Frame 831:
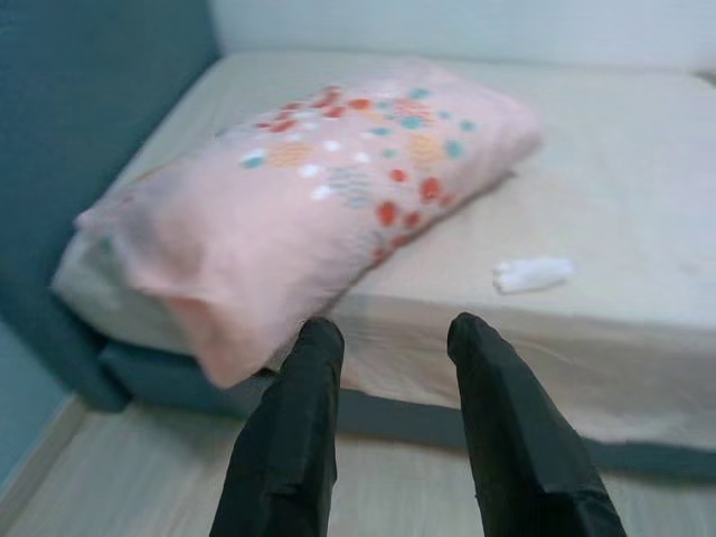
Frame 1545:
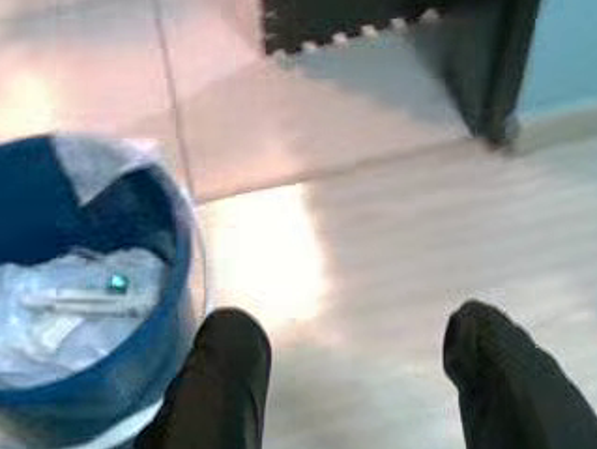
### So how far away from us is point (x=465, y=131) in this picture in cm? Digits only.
110.4

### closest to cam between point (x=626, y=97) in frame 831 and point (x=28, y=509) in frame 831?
point (x=28, y=509) in frame 831

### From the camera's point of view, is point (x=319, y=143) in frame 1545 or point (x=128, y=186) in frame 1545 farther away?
point (x=319, y=143) in frame 1545

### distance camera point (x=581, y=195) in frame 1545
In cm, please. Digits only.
101.7

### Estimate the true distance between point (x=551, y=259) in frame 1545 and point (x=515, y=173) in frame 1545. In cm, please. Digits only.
15.0

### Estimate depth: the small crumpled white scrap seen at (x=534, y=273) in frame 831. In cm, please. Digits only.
61.0

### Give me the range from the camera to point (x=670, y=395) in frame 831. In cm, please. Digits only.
61.2

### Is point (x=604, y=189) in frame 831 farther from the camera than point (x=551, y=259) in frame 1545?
no

